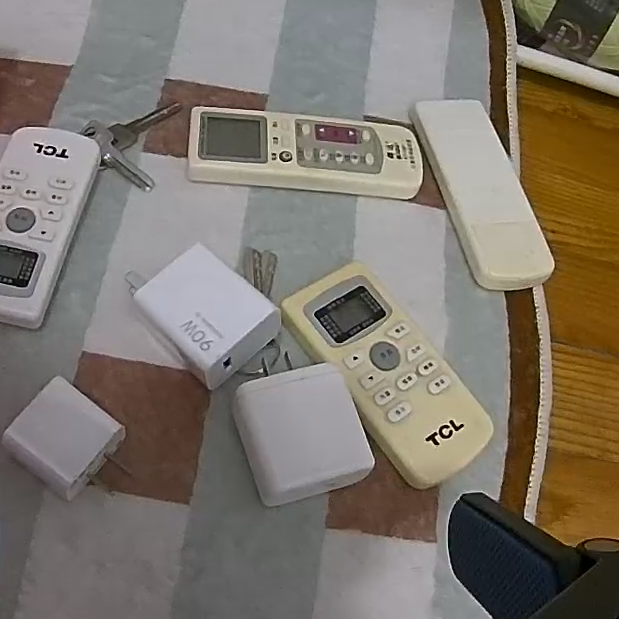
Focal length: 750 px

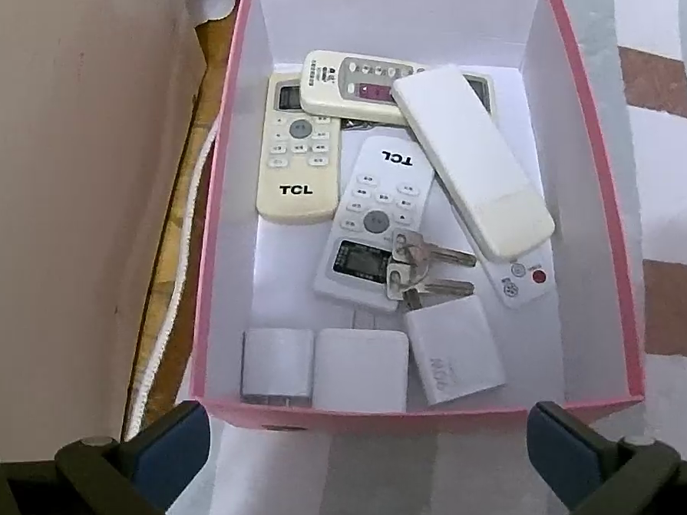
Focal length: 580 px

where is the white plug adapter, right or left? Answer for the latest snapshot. right
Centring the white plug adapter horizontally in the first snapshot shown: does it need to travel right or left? right
